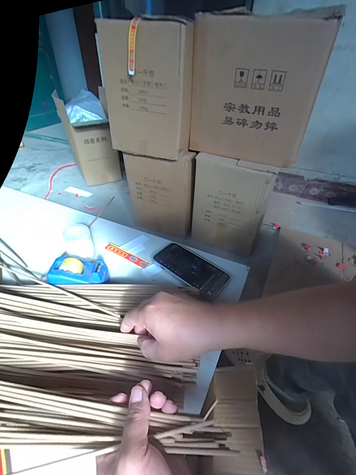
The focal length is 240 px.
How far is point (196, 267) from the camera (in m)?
0.499
